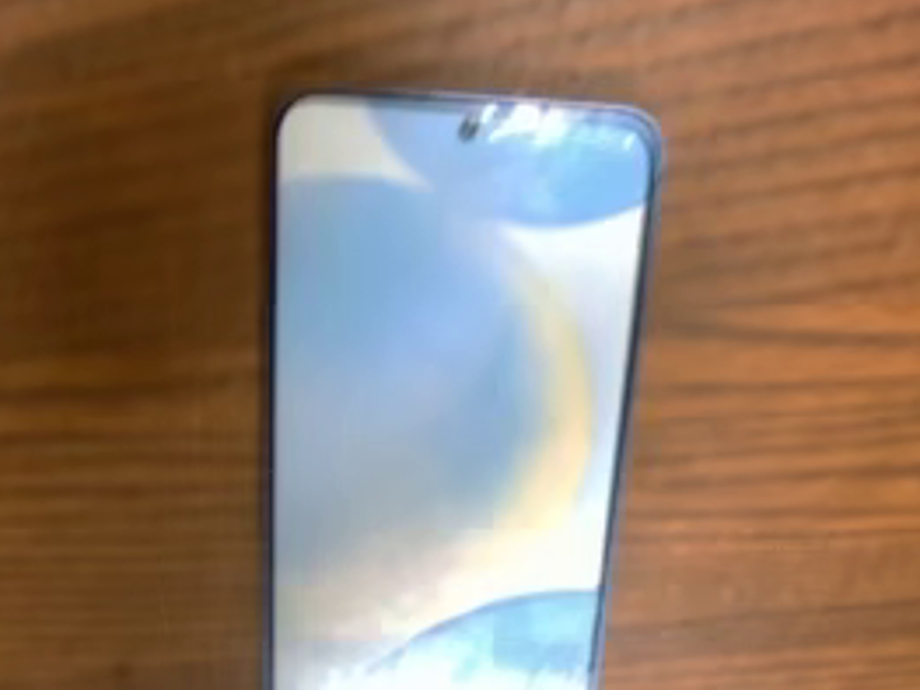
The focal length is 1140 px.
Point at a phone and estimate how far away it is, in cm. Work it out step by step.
Position in the image: (466, 204)
Opposite edges: (274, 442), (620, 451)
Span in the image = √((620 - 274)² + (451 - 442)²) = 346 px
Real span ≈ 7.2 cm
Depth = focal length · real span / span in the image = 1140 · 7.2 / 346 = 23.7 cm
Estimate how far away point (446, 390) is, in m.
0.23
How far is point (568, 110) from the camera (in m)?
0.22
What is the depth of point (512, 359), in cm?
23.2
